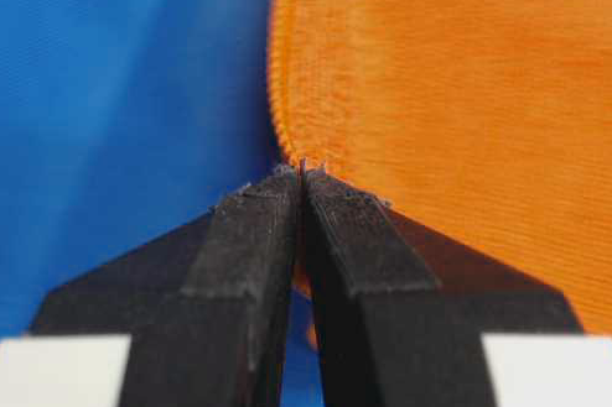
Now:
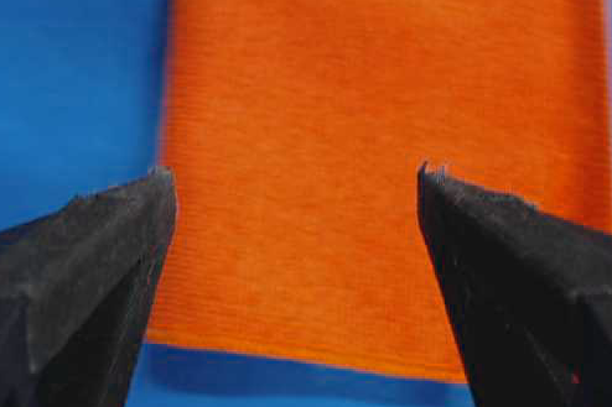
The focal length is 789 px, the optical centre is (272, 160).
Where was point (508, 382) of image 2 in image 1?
on the gripper
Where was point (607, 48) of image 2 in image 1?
out of view
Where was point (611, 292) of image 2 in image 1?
on the gripper
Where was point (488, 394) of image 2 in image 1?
on the gripper
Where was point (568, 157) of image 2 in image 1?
out of view
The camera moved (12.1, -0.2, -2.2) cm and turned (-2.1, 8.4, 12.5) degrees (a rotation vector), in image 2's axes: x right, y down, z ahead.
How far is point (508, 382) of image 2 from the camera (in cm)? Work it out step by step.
Match in image 1: it moves with the camera, so can't triangulate
Estimated depth ≈ 12.1 cm
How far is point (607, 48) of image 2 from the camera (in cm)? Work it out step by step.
Match in image 1: out of view, so can't triangulate
Estimated depth ≈ 27.0 cm
